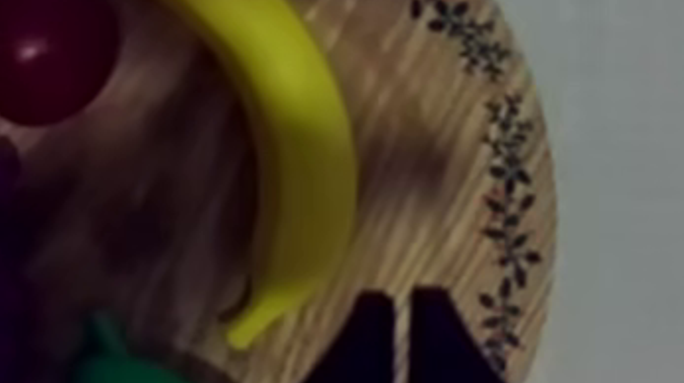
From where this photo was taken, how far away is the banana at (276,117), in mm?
I'd estimate 237 mm.
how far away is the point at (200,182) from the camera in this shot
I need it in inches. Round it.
10 in.
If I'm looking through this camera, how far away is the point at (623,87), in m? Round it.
Approximately 0.32 m.
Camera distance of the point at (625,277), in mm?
Around 334 mm.
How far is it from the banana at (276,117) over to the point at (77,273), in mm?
Roughly 88 mm in a straight line.
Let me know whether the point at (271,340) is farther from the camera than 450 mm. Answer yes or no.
No.
